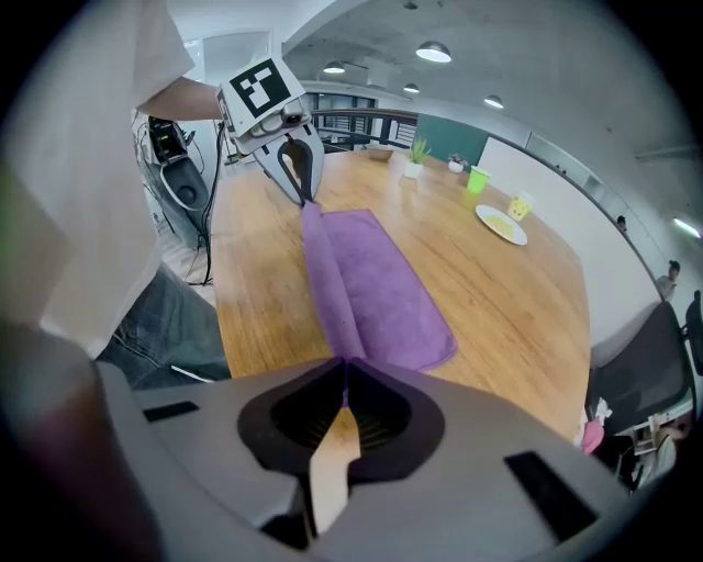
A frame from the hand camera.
Could you figure out which of the surface at 382,299 and the surface at 415,380 is farther away?
=> That would be the surface at 382,299.
In this picture, how far from the camera is the surface at 355,427?
=> It's about 11.2 cm away.
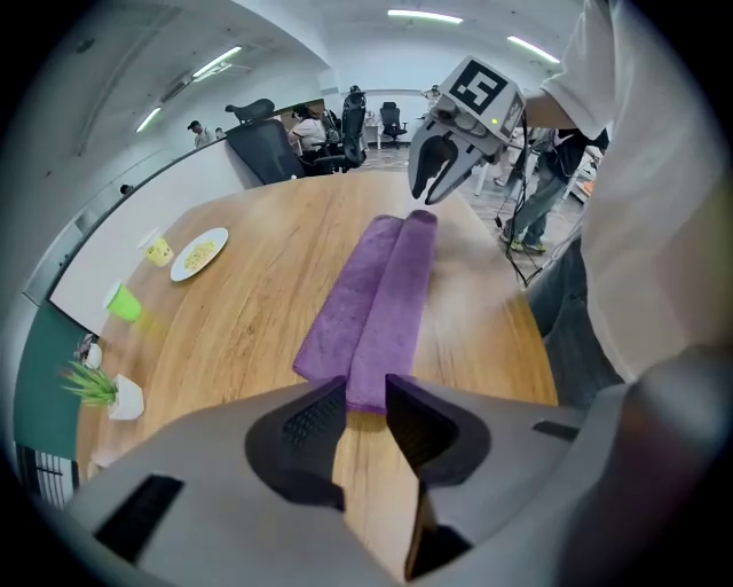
Could you figure out which of the surface at 526,298 and the surface at 446,355 is farther away?
=> That would be the surface at 526,298.
In this picture, how far from the camera is the surface at 363,320?
=> It's about 18.5 cm away.
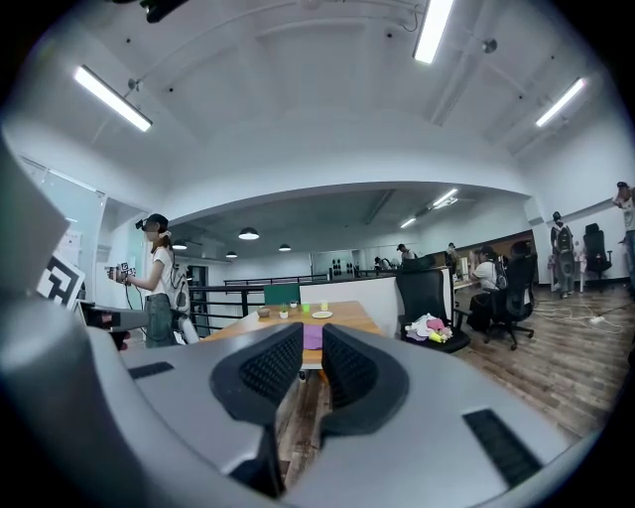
Could you figure out which of the surface at 270,122 and the surface at 444,195 is farther away?
=> That would be the surface at 444,195.
In this picture, how far from the camera is the surface at 287,284?
=> It's about 167.4 cm away.
